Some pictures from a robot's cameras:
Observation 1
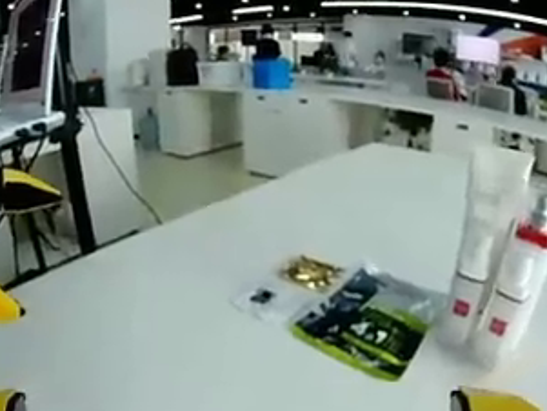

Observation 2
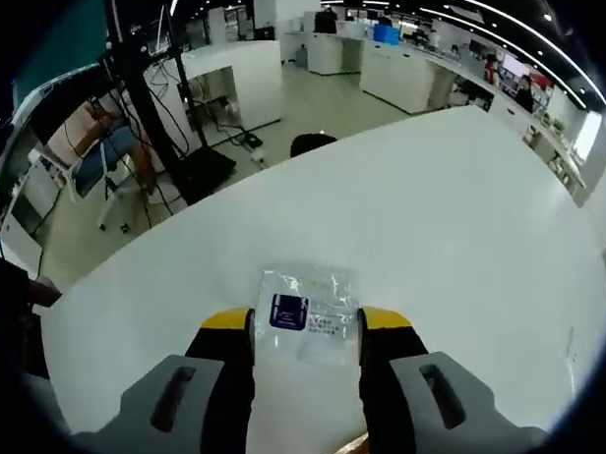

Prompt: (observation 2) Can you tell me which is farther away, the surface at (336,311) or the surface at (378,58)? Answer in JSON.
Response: {"estimate": "surface at (378,58)"}

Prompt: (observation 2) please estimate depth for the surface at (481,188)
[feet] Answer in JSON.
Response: {"estimate_ft": 0.6}

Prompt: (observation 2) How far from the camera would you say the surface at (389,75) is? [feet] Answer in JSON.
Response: {"estimate_ft": 5.8}

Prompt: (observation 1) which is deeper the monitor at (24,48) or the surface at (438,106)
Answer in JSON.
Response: {"estimate": "surface at (438,106)"}

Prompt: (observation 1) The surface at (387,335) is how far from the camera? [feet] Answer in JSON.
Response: {"estimate_ft": 1.1}

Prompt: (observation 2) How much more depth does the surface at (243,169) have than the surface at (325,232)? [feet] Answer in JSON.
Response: {"estimate_ft": 3.9}

